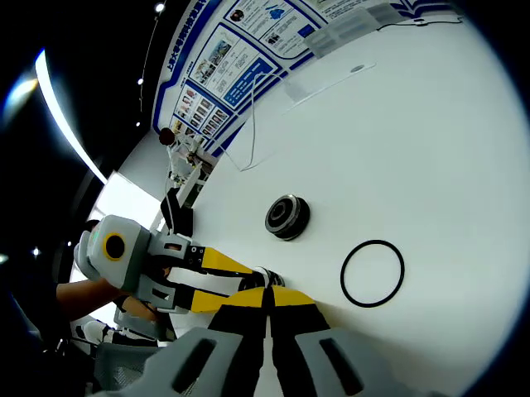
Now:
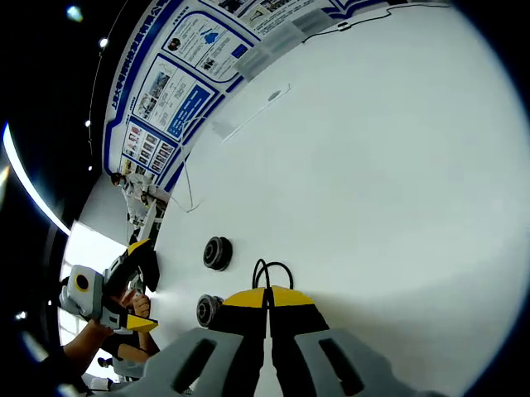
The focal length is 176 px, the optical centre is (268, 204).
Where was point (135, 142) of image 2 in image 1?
[188, 105]
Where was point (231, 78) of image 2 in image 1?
[296, 56]
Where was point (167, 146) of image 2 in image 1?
[222, 113]
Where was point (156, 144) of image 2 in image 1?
[210, 109]
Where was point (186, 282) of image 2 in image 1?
[228, 247]
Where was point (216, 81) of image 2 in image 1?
[280, 57]
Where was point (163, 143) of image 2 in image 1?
[218, 109]
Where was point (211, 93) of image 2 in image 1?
[274, 67]
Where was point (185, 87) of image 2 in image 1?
[246, 58]
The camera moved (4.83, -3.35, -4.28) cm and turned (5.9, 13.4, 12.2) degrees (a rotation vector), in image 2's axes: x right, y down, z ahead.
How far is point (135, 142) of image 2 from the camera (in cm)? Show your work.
Match in image 1: (188, 105)
Lens distortion: too large to triangulate
Estimated depth: about 227.0 cm
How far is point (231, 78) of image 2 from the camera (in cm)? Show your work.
Match in image 1: (296, 56)
Lens distortion: too large to triangulate
Estimated depth: about 164.1 cm
